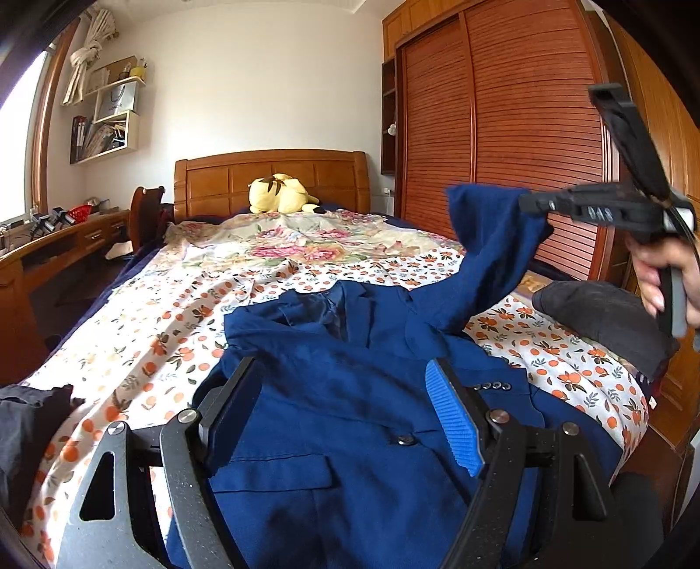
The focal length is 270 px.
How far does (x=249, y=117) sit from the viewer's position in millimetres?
1603

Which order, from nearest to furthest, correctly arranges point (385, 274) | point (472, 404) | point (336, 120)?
point (472, 404), point (385, 274), point (336, 120)

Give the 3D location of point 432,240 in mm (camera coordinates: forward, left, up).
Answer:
(1033, -361, 221)

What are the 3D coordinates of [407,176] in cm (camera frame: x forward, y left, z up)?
(168.1, -44.3, 80.7)

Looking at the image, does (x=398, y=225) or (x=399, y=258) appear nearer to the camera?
(x=399, y=258)

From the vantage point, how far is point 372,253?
100.4 centimetres

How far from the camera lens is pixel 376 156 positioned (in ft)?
6.734

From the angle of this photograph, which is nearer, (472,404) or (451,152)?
(472,404)

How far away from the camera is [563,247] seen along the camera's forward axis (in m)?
0.725

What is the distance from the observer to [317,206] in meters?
1.638

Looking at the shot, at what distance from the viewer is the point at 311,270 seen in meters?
0.835

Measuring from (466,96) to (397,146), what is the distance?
0.710 m

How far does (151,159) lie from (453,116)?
202.8cm

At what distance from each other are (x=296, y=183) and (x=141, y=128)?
1.350 meters

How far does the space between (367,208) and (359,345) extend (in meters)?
1.827

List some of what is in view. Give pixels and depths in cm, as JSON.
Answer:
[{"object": "floral bedsheet", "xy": [145, 333], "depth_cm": 45.4}, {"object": "headboard", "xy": [335, 177], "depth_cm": 193.8}]

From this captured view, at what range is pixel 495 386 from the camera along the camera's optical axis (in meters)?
0.316

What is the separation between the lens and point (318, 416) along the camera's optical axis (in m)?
0.284
